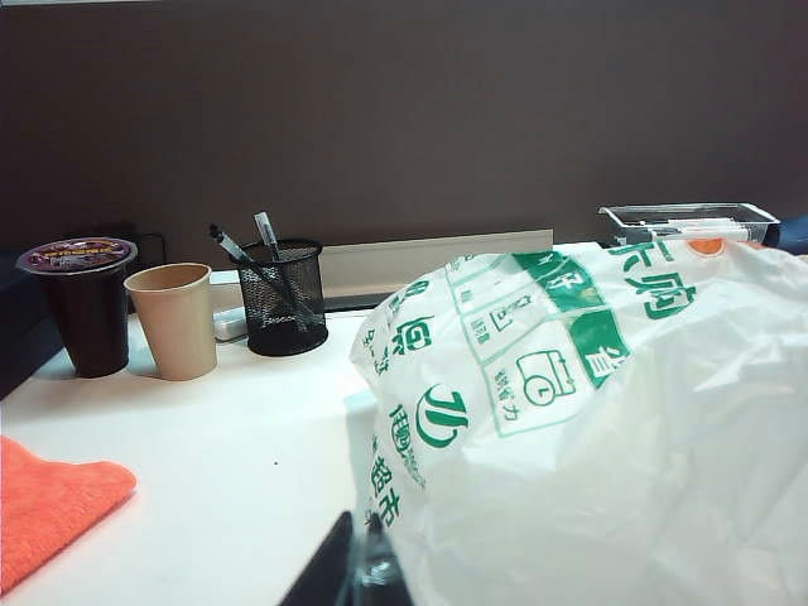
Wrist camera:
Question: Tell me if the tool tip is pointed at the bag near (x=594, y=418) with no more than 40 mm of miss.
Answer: No.

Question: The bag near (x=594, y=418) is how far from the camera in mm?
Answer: 200 mm.

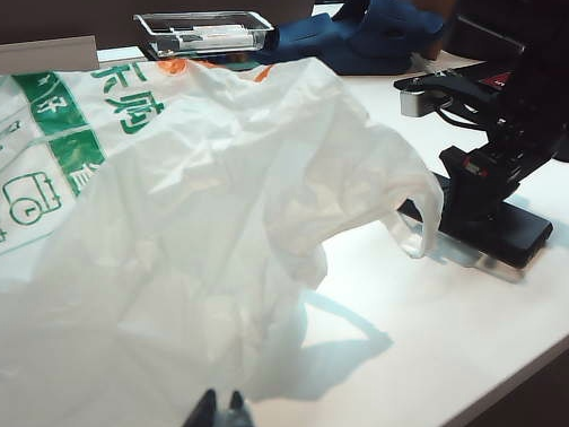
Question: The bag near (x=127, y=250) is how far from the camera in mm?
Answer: 221 mm.

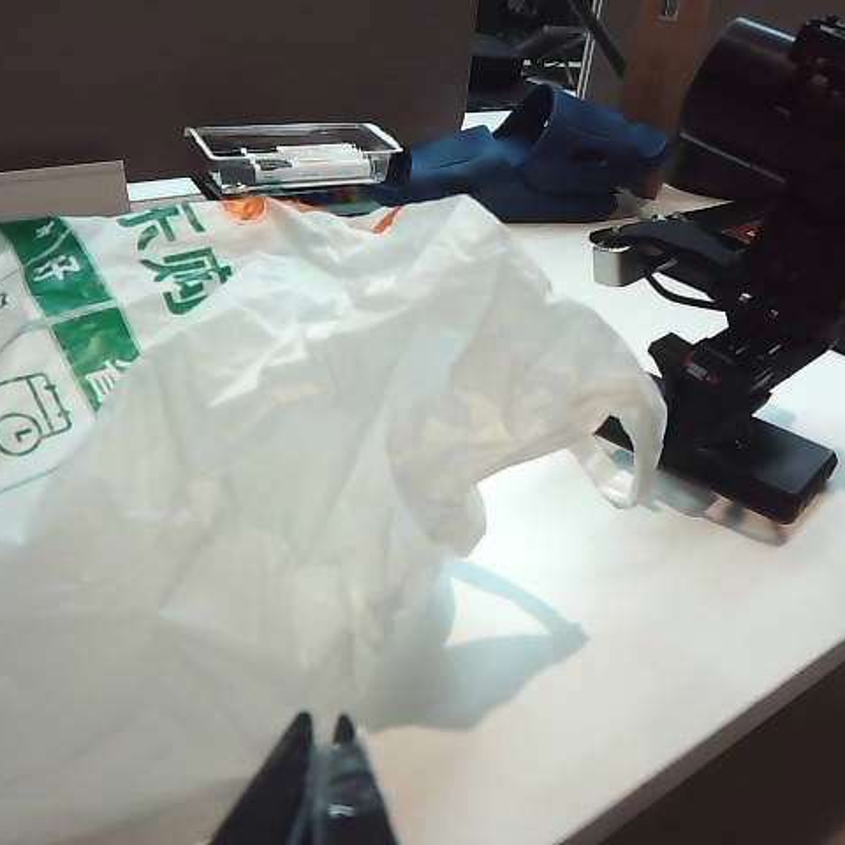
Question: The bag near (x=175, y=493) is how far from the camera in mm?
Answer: 222 mm.

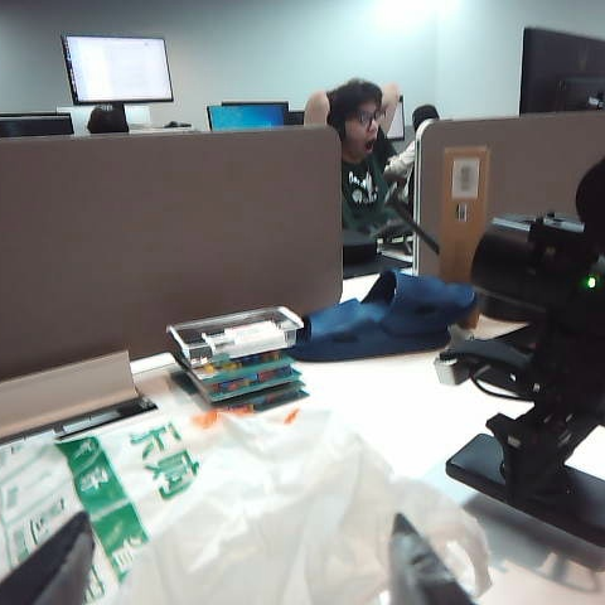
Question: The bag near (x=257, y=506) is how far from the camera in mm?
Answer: 283 mm.

